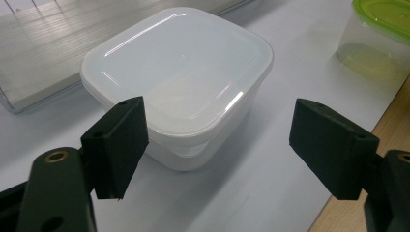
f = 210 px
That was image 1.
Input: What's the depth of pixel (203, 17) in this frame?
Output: 18.5 centimeters
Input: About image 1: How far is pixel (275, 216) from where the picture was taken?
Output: 15.3 centimeters
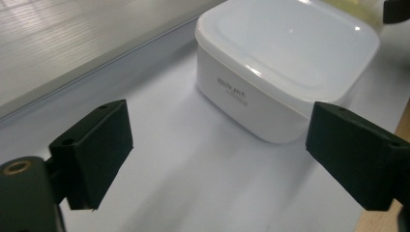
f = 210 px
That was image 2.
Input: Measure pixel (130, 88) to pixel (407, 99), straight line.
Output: 28.5 centimeters
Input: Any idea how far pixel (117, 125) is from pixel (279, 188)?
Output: 12.2 centimeters
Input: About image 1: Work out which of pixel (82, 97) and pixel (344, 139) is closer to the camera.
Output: pixel (344, 139)
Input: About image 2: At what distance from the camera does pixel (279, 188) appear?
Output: 15.2 centimeters
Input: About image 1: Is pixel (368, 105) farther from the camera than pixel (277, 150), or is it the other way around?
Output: pixel (368, 105)
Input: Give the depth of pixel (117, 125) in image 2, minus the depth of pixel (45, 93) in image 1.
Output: -10.6 centimeters
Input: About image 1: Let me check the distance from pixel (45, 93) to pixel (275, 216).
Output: 22.5 centimeters
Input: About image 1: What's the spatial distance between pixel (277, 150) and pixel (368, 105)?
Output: 12.6 centimeters
